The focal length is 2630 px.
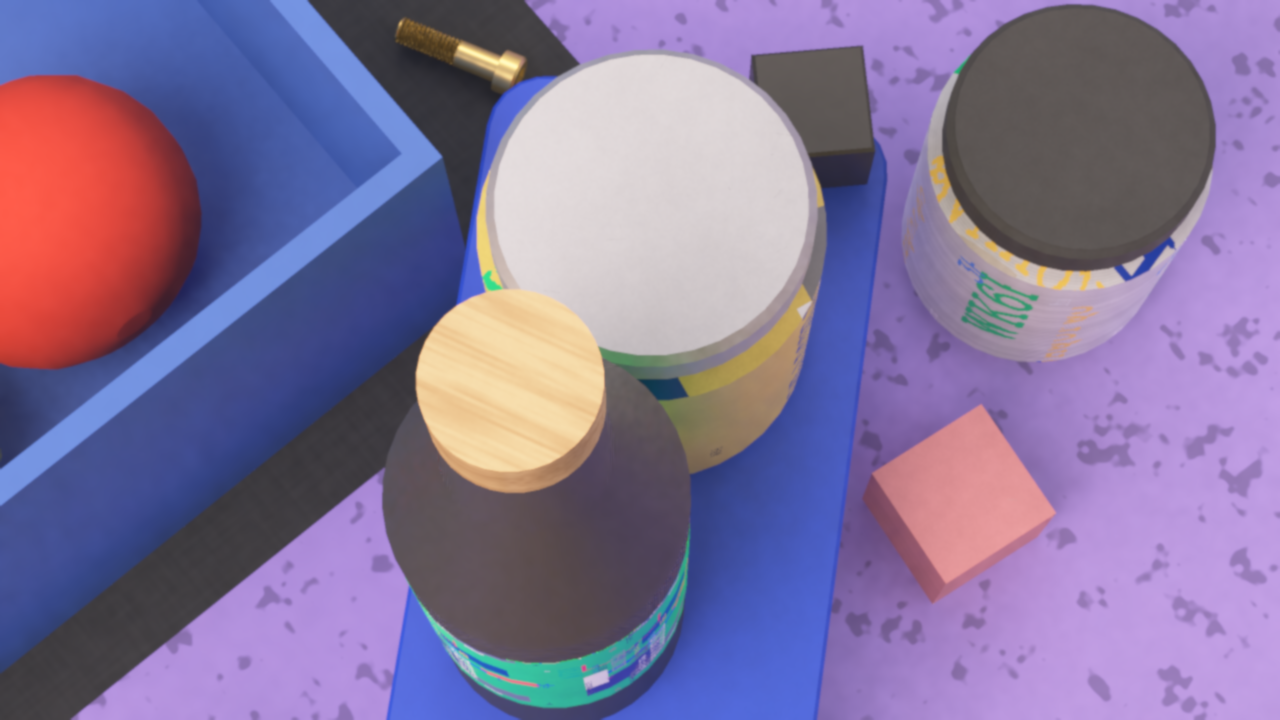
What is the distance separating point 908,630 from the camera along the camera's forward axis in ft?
2.362

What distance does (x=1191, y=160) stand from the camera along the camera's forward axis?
2.124ft

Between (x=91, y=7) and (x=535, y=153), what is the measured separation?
0.833ft

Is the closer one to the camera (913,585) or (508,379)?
(508,379)

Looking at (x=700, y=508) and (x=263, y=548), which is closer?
(x=700, y=508)

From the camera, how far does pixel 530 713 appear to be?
616 mm

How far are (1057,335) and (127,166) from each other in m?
0.249

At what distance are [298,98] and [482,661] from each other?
23.2cm

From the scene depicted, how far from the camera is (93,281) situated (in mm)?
674

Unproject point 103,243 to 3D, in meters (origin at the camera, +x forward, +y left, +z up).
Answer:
(0.672, 0.137, 0.030)

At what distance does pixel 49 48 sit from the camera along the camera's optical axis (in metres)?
0.760

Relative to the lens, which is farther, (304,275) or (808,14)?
(808,14)

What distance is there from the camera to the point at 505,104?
0.675 meters

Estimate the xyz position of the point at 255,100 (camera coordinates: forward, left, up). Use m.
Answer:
(0.755, 0.110, 0.075)

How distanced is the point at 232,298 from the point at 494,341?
212mm

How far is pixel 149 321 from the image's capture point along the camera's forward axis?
0.706 meters

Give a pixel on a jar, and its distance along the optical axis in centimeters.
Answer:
(666, 233), 55.3 centimeters

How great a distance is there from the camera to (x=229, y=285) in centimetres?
74.2
